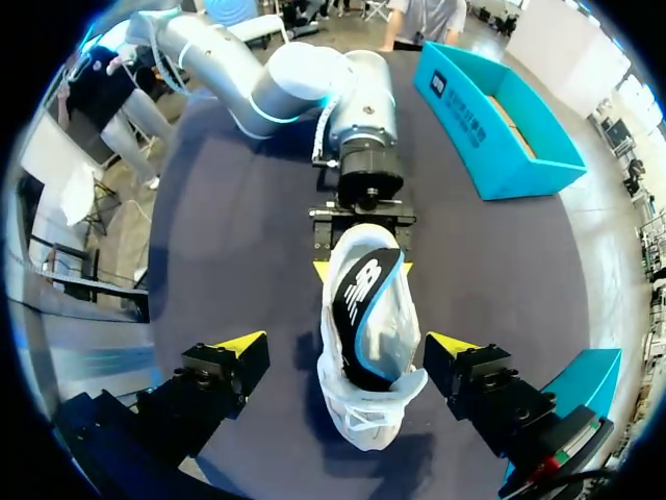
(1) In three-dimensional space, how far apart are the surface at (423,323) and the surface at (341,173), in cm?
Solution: 22.5 cm or so.
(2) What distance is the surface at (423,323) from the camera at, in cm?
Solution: I'd estimate 28.8 cm.
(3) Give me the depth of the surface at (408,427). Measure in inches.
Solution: It's about 9.8 in away.
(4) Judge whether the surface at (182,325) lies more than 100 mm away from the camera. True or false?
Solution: true
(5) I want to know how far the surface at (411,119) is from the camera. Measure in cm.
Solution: The surface at (411,119) sits about 38.2 cm away.
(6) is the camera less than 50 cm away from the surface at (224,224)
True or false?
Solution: true
